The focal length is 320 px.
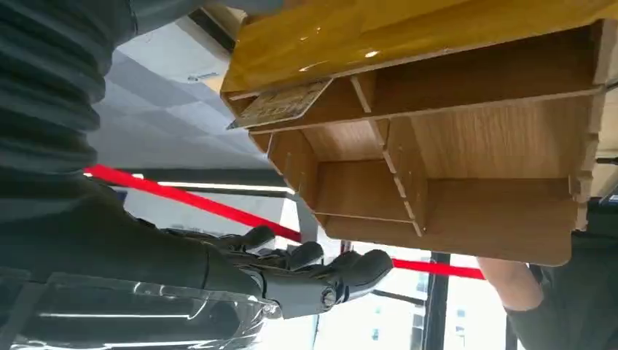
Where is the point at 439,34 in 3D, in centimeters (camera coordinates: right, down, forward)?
(5.7, -6.3, 13.8)

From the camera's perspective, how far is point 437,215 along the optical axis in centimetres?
26.1

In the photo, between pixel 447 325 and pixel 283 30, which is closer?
pixel 283 30

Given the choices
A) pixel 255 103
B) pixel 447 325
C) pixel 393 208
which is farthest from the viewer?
pixel 447 325

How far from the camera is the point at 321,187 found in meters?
0.31

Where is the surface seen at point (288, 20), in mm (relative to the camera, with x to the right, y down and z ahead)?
(-13, -101, 202)

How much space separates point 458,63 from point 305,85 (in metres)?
0.09

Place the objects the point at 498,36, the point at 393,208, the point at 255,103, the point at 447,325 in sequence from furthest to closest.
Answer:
the point at 447,325 → the point at 393,208 → the point at 255,103 → the point at 498,36

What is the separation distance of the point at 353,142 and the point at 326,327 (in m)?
3.77

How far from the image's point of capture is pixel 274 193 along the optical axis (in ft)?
10.68

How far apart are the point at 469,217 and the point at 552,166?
66 millimetres

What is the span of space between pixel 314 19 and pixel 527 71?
0.12m

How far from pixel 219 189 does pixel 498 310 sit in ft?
9.83

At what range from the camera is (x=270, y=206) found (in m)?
3.25

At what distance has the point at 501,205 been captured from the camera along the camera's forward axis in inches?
9.37

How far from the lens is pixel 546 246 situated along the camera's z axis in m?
0.21

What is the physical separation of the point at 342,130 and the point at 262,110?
0.11m

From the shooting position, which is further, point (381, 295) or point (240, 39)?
point (381, 295)

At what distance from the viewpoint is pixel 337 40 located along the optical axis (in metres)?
0.17

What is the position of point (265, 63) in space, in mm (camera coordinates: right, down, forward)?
(-28, -73, 203)

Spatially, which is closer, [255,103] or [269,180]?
[255,103]

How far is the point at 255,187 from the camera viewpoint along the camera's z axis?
10.823 feet

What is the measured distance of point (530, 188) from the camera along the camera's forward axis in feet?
0.76
